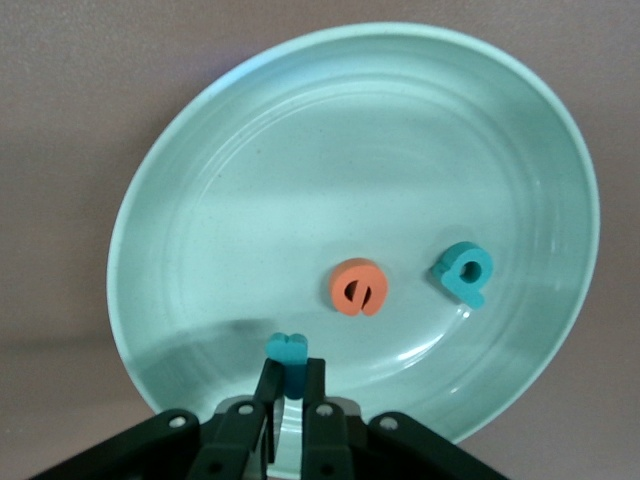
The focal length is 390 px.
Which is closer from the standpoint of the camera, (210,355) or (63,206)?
(63,206)

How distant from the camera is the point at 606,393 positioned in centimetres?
24.8

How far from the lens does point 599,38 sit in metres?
0.16

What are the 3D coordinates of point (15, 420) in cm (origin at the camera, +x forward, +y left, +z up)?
(17.6, 14.0, -8.2)

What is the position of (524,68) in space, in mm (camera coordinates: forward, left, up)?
(128, -68, 58)

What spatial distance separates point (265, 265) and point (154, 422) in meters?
0.07

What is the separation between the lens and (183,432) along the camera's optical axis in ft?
0.35

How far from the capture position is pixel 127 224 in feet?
0.42

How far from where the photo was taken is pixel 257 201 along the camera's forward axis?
5.98 inches

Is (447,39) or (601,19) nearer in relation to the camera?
(447,39)

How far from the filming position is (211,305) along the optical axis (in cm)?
16.3

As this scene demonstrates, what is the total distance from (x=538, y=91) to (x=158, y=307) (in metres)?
0.16

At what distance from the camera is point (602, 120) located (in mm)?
175

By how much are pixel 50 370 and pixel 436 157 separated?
0.19 meters

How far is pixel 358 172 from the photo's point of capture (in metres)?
0.16

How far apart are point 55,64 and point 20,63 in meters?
0.01

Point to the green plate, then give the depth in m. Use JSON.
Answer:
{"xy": [300, 150], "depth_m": 0.148}

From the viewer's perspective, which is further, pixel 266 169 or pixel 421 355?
pixel 421 355
